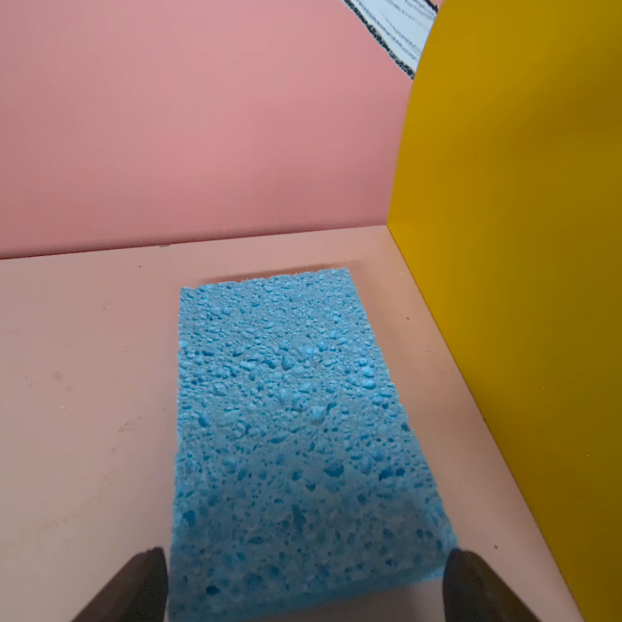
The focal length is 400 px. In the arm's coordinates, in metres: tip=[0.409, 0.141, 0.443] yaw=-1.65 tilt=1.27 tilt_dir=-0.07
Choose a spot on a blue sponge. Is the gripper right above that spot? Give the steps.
Blue sponge: at (308, 512)
Going straight down, the gripper lands at: (298, 585)
Error right in the picture ≈ 0.003 m
Error up in the picture ≈ 0.016 m
Picture right, in the arm's axes = (cos(yaw), sin(yaw)) = (cos(-1.65), sin(-1.65)) = (-0.079, -0.997)
Picture up, in the arm's axes = (-sin(yaw), cos(yaw)) = (0.997, -0.079)
Move = error right * picture right + error up * picture up = 0.003 * (-0.079, -0.997) + 0.016 * (0.997, -0.079) = (0.016, -0.004) m
Goal = tip + move = (0.409, 0.141) + (0.016, -0.004) = (0.425, 0.137) m
Length of the move = sqrt(0.016^2 + (-0.004)^2) = 0.016 m
Lined up (within 0.02 m)? 0.016 < 0.02, so yes
